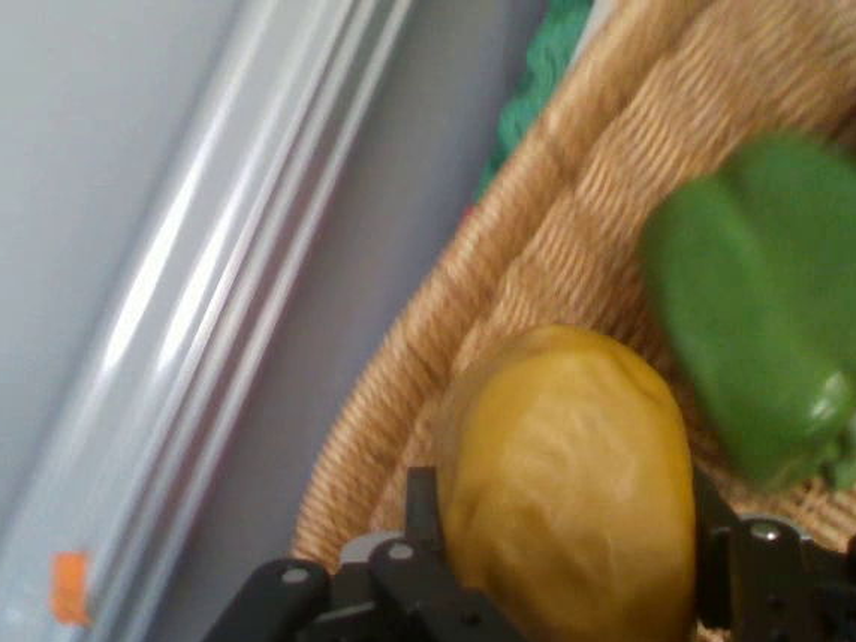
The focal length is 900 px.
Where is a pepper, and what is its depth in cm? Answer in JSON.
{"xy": [756, 337], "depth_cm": 21.7}
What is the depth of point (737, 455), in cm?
22.2
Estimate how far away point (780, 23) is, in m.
0.27
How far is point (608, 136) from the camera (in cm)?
26.2
